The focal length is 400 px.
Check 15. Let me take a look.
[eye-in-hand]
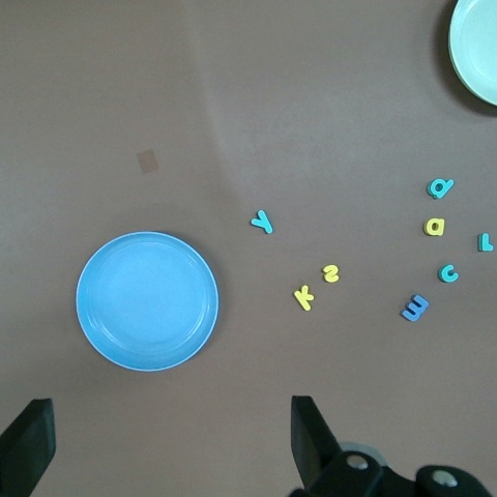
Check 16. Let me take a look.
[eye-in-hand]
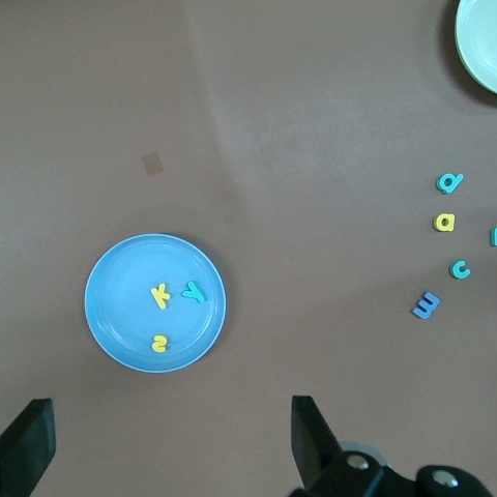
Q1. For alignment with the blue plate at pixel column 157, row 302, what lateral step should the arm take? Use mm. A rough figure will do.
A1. Roughly 52mm left.

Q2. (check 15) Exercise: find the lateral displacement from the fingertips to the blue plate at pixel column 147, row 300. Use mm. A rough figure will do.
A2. Roughly 66mm left.

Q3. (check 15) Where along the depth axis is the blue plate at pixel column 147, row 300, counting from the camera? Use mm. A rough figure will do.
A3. It's 578mm away.

